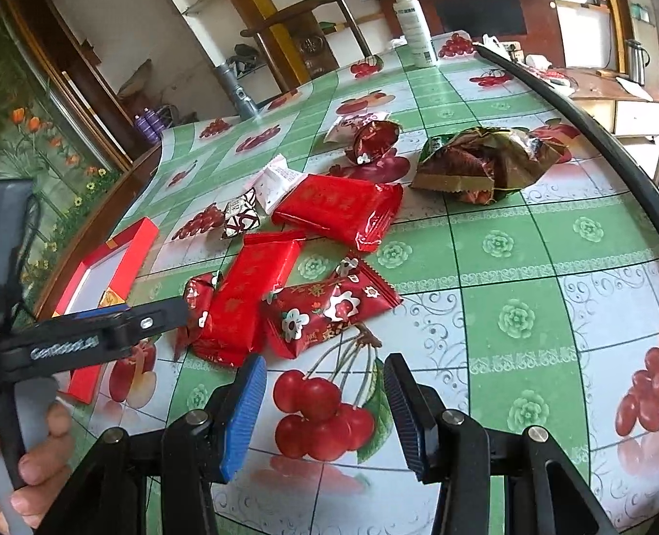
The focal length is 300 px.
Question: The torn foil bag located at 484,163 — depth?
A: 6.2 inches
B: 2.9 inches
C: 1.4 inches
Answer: A

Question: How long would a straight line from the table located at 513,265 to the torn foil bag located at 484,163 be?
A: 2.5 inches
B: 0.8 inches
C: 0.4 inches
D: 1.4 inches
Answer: A

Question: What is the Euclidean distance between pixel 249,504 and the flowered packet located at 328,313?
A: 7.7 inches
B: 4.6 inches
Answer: B

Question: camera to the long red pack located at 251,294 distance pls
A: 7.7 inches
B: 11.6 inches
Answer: A

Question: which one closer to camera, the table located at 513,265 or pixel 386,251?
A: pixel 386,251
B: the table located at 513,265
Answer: B

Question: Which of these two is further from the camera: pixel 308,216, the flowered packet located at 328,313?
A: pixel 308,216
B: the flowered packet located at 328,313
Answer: A

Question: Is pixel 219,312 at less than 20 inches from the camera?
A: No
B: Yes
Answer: B

